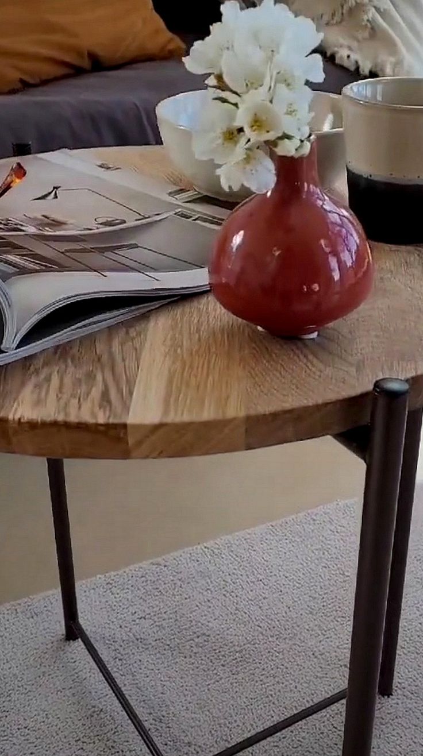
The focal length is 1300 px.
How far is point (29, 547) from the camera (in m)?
1.283
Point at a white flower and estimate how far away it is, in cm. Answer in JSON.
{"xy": [219, 134], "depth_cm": 67.9}
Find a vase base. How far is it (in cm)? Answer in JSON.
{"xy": [303, 336], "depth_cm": 74.7}
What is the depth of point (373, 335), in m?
0.755
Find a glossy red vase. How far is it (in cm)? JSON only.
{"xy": [291, 255], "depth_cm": 72.2}
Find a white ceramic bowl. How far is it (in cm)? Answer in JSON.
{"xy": [204, 171], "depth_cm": 93.0}
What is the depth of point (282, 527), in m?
1.296
